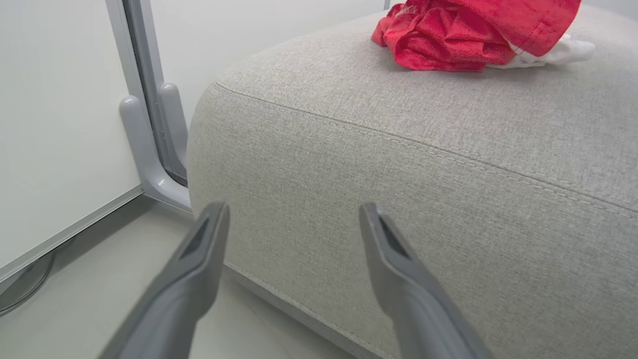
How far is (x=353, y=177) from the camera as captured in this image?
26.6cm

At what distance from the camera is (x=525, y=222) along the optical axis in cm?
21.6

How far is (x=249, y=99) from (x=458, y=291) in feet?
0.793

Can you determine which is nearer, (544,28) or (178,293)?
(178,293)

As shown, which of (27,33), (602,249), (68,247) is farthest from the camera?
(68,247)

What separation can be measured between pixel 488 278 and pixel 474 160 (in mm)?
81

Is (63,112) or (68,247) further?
(68,247)

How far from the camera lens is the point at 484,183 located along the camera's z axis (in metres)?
0.227

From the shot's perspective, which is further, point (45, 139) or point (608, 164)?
point (45, 139)

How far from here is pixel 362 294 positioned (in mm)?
304

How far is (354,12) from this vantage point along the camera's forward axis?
1.154 metres

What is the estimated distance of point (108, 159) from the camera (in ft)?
1.762

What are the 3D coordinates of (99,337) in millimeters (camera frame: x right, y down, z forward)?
(-306, 220, 448)

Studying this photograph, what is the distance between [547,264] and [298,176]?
18.6 centimetres

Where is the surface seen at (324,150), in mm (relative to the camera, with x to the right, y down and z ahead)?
(5, -24, 277)

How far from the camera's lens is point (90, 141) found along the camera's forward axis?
0.501 metres

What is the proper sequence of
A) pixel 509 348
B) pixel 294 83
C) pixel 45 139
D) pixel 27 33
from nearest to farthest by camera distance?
pixel 509 348 → pixel 294 83 → pixel 27 33 → pixel 45 139

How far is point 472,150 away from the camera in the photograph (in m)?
0.236

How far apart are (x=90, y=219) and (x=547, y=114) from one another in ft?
2.046

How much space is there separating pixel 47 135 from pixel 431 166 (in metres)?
0.498

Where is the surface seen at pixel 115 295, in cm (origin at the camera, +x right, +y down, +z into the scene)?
(-31.5, 18.0, 50.2)

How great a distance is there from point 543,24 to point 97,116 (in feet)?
1.838

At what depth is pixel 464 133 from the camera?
24.4 cm
